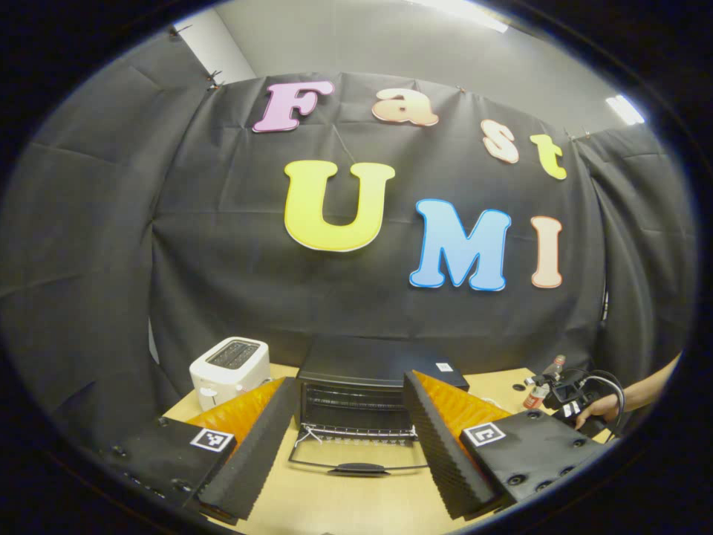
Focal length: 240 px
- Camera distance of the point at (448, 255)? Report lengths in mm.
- Looks like 719 mm.
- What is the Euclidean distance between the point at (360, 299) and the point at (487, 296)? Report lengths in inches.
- 17.1 in
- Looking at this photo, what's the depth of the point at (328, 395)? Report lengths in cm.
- Roughly 50.2 cm.
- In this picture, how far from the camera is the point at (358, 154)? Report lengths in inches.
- Looks like 28.2 in.
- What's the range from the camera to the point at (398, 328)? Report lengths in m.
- The point at (398, 328) sits about 0.718 m away.
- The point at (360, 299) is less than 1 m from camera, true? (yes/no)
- yes
